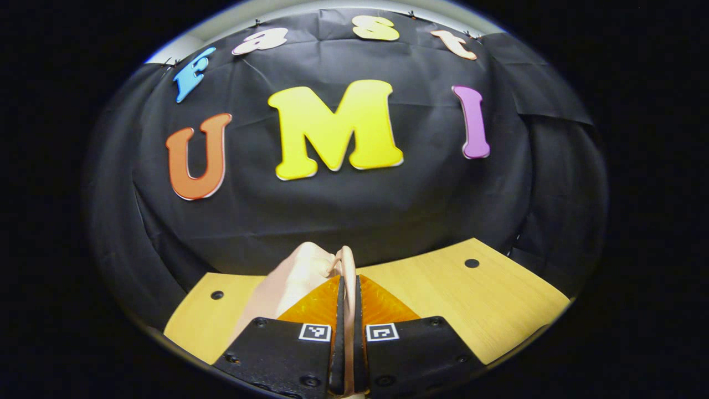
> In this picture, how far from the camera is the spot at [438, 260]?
Around 504 mm
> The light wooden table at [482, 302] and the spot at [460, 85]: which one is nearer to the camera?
The light wooden table at [482, 302]
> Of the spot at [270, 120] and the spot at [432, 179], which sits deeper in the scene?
The spot at [432, 179]
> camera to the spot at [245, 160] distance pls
Around 396 mm
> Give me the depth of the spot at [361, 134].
Around 420 mm
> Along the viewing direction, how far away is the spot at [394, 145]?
Around 437 mm
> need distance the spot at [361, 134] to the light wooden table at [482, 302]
Around 588 mm
